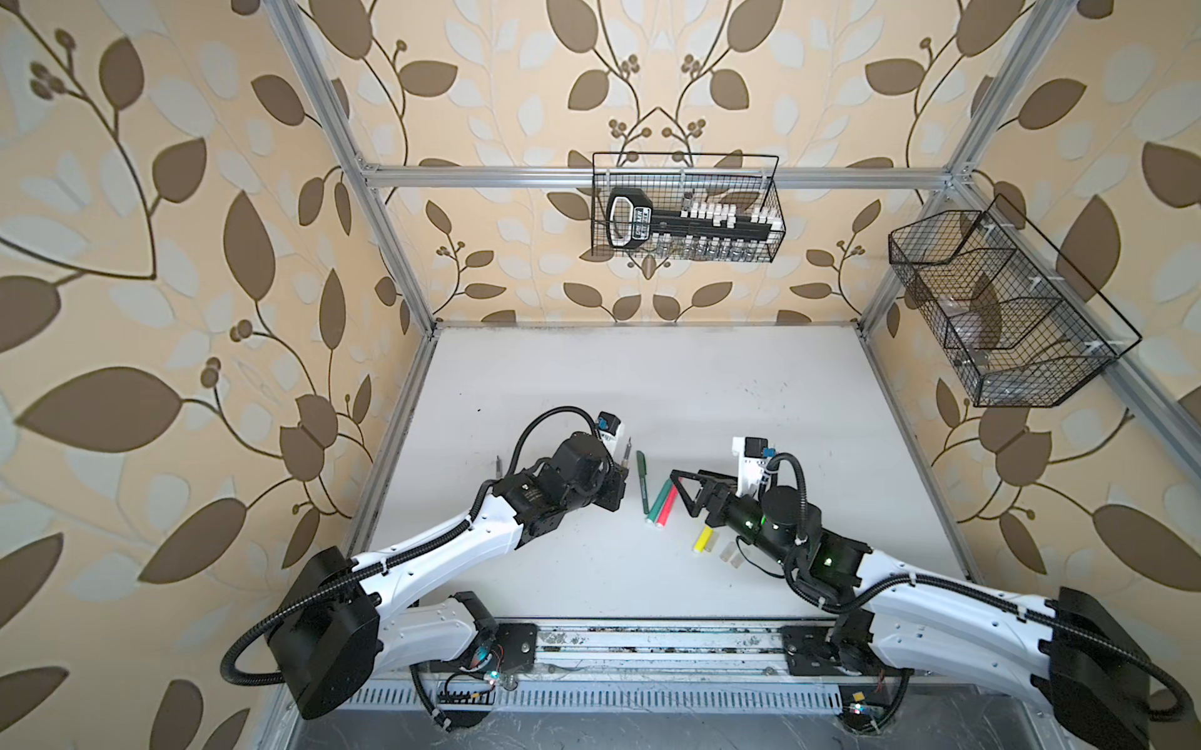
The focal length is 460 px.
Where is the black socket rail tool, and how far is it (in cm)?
(701, 229), 83.4 cm
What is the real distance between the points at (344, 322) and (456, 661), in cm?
66.0
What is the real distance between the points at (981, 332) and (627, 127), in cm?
73.7
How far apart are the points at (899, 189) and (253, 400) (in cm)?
125.1
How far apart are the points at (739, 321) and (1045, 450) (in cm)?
68.3
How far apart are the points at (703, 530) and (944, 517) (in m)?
0.51
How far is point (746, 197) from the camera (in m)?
0.96
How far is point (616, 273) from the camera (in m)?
1.14
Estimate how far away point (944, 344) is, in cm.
75.7
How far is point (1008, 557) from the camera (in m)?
0.82
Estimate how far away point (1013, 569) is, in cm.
80.5
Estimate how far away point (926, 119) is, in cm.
86.3
